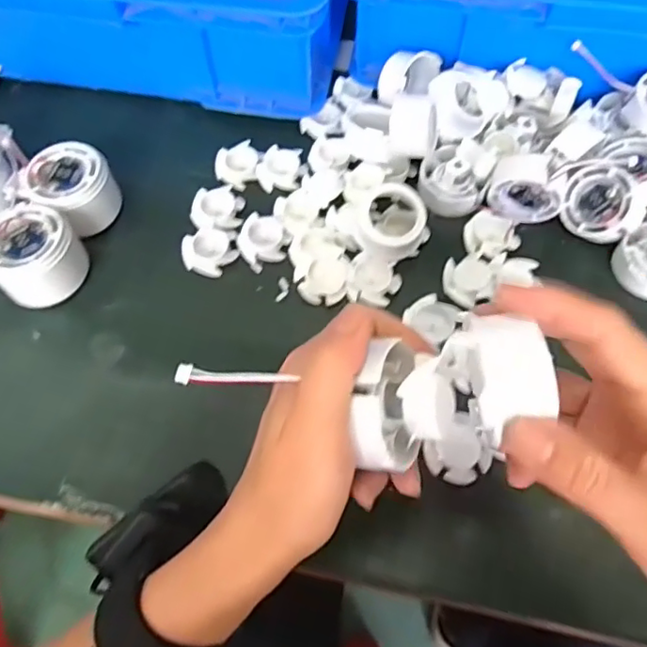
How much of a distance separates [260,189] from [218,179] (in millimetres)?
36

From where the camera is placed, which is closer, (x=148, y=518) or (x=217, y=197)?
(x=148, y=518)

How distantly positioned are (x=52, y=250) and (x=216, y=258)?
0.371 ft

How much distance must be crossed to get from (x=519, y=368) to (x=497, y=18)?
0.317 meters

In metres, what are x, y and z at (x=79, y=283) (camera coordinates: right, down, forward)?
(-0.180, -0.033, 0.425)

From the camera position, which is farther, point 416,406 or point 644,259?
point 644,259

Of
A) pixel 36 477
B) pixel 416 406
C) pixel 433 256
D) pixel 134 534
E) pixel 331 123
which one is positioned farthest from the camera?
pixel 331 123

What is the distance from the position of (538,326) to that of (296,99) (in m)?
0.321

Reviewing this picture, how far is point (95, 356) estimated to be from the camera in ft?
1.345

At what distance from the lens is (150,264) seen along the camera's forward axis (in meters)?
0.435

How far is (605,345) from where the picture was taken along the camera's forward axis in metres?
0.225

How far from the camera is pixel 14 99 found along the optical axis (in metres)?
0.507

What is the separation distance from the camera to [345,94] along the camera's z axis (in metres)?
0.492

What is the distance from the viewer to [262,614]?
67.0 cm

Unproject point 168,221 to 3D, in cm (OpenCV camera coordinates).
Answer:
(-12.1, -8.3, 44.4)

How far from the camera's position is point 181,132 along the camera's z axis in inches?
19.29

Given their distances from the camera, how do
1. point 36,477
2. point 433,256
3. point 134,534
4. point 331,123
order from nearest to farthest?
point 134,534, point 36,477, point 433,256, point 331,123

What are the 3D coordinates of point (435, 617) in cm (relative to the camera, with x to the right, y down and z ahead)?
(17.6, 44.6, 99.0)

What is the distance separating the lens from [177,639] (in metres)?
0.254

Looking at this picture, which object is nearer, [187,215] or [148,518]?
[148,518]

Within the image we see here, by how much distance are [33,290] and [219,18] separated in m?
0.237

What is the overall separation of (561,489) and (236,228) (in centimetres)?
30.5

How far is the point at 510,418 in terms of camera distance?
226 mm
